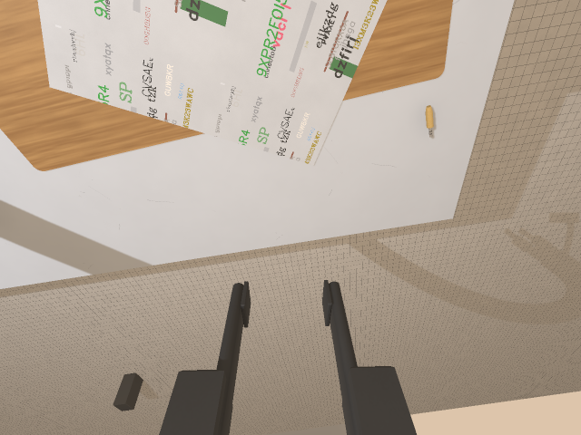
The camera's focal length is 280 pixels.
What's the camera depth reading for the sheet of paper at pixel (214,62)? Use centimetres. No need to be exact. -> 29 cm
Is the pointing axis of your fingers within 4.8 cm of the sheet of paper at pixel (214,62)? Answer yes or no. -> no
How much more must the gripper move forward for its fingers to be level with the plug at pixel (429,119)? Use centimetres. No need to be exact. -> 24 cm
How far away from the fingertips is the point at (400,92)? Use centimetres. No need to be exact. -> 28 cm
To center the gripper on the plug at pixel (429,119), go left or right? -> right
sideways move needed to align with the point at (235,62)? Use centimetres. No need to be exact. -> 5 cm left
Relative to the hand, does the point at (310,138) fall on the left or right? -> right
